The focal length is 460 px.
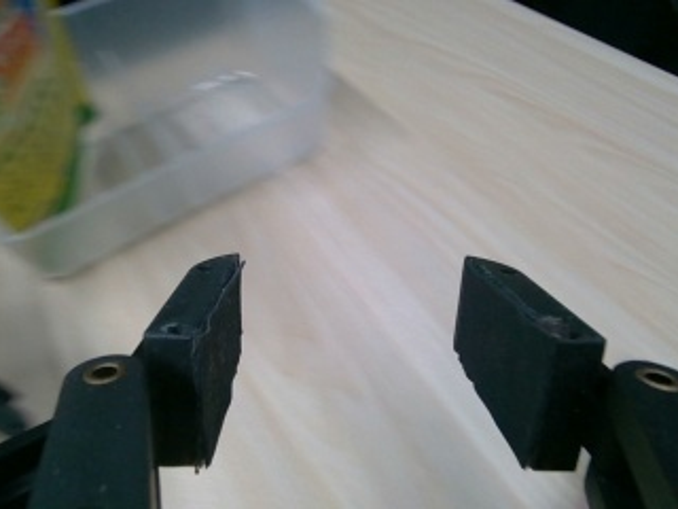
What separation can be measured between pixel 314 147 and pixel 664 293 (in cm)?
22.5

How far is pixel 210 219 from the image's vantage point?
0.30 metres

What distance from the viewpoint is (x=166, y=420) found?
72 mm

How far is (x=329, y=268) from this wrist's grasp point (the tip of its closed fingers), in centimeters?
16.4

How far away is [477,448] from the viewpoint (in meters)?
0.21

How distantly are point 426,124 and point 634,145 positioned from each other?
14.0 cm

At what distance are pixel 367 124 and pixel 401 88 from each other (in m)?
0.05

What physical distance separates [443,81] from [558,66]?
0.09 m

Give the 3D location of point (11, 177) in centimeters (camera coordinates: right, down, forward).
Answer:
(-17.2, -4.1, 22.8)

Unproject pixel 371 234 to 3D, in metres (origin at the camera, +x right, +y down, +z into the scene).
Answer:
(0.020, -0.013, 0.291)

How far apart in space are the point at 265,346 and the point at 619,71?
0.35 metres

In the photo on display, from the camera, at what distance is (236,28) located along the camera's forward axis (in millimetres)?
368

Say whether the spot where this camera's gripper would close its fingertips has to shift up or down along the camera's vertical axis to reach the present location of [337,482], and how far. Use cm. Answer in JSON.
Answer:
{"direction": "down", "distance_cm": 9.6}

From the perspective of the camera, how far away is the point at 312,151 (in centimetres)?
33.1

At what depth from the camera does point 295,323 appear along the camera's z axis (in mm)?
255

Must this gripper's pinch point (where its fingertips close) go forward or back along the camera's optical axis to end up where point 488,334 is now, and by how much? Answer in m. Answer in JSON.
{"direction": "back", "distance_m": 0.021}

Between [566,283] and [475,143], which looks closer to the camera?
[566,283]

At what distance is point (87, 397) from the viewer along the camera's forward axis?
6.1cm

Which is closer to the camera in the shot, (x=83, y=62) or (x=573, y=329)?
(x=573, y=329)

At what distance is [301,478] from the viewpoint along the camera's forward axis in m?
0.21

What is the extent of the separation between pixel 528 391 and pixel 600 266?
0.22 m

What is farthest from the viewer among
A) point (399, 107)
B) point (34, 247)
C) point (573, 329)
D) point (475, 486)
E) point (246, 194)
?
point (399, 107)

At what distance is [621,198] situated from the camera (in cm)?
30.0

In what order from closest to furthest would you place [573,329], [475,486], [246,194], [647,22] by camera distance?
[573,329]
[475,486]
[246,194]
[647,22]

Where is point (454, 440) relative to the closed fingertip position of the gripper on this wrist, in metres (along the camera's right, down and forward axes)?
(0.053, 0.079, 0.104)

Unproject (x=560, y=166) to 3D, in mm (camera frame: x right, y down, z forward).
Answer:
(147, -59, 319)

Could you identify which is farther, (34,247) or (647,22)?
(647,22)
